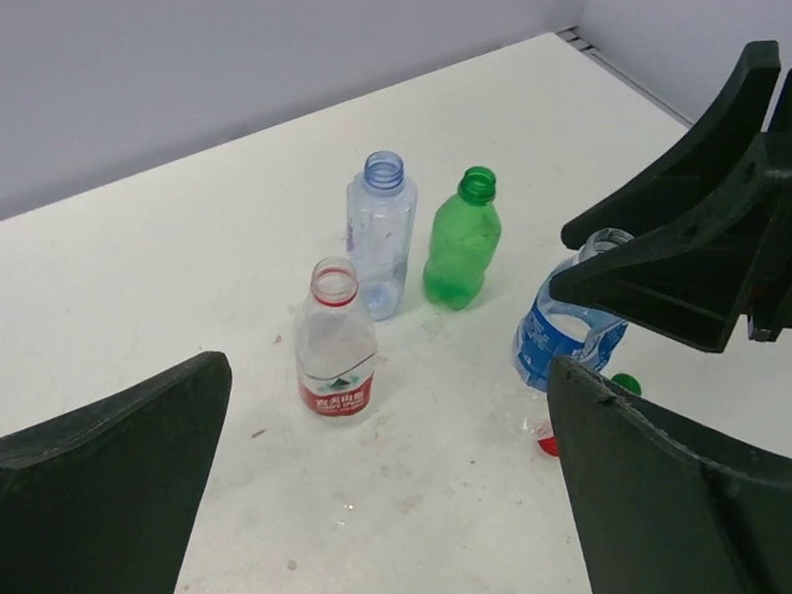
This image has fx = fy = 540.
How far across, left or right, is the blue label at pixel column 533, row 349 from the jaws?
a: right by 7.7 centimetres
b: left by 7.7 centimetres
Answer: a
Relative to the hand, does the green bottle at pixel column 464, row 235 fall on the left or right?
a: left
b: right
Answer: b
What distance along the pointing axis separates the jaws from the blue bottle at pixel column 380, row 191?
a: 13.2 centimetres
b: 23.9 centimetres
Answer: b
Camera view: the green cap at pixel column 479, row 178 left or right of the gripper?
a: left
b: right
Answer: b
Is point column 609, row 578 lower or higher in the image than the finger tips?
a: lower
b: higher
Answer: a
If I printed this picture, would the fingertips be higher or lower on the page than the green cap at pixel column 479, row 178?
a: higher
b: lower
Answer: b
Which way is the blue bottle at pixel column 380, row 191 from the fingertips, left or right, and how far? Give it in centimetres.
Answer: Left by 1.6 centimetres.
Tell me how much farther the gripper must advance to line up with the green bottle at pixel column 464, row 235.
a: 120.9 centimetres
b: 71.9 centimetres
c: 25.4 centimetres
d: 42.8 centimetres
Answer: c
